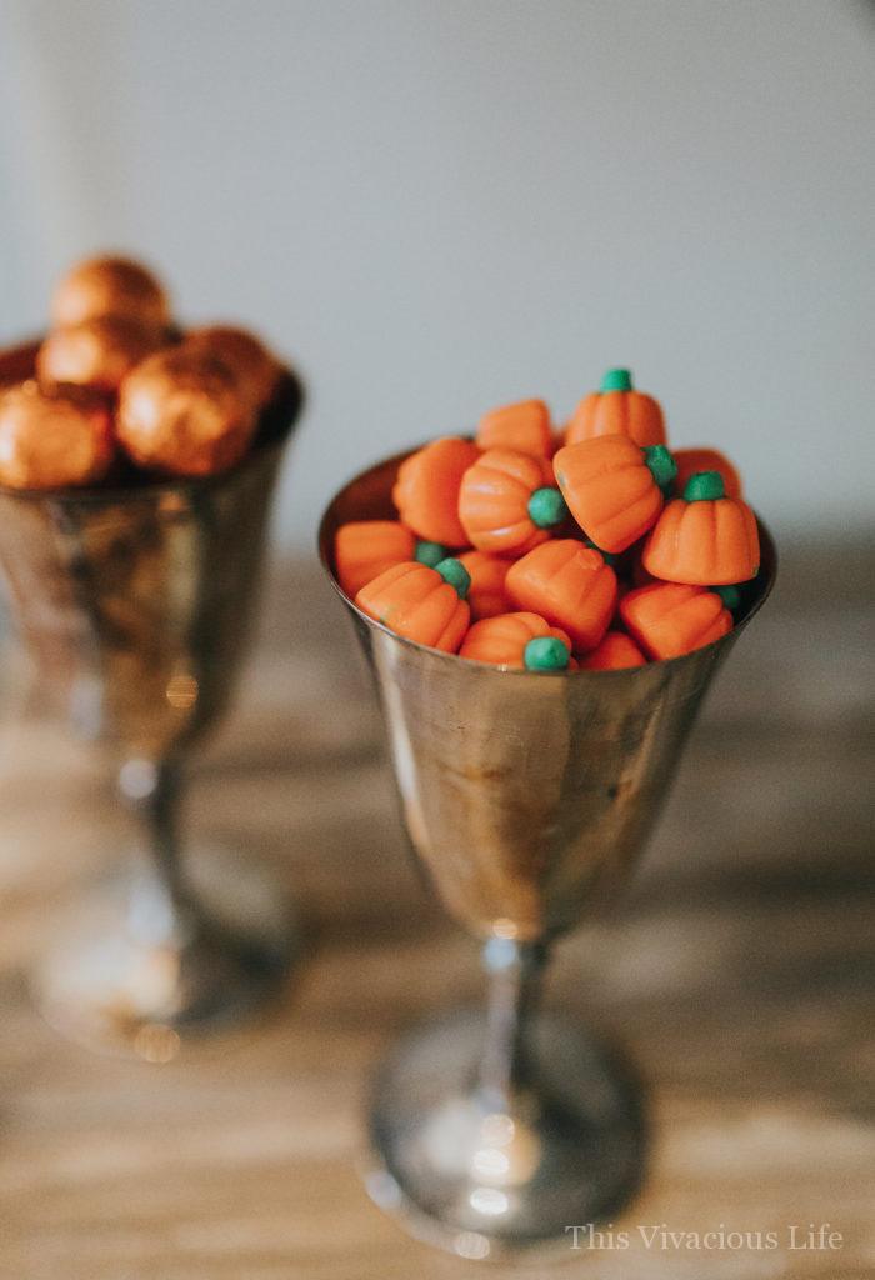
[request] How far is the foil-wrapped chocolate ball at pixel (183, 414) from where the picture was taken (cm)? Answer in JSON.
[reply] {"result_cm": 32.3}
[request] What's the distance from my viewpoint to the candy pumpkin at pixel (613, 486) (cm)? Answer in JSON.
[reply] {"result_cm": 28.4}
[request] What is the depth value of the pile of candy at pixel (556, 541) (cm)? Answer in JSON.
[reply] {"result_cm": 29.2}
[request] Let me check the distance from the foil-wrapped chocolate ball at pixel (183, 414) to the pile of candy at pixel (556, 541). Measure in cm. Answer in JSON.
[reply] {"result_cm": 8.1}
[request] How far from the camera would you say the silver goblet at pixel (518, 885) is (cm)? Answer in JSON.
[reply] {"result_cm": 31.2}
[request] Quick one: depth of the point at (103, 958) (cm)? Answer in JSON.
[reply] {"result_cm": 41.6}
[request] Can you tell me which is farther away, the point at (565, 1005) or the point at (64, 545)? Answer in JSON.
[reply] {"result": "point at (565, 1005)"}
